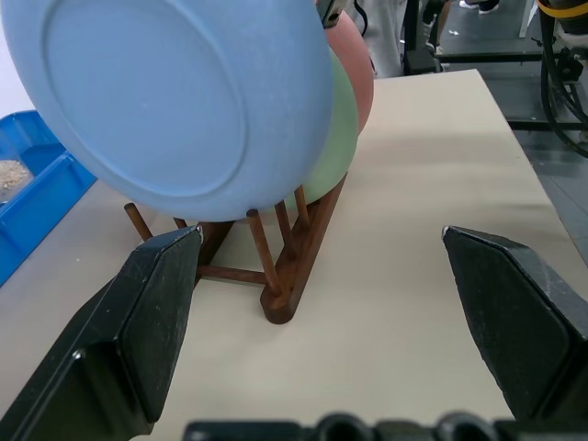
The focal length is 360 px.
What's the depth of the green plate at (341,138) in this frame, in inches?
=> 11.0 inches
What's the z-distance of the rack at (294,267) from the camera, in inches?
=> 11.3 inches
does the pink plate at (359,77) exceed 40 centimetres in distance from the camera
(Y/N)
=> N
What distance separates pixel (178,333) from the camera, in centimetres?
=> 8.1 centimetres
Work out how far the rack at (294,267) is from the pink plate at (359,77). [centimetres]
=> 17.1 centimetres
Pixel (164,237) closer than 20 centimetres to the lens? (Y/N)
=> Y
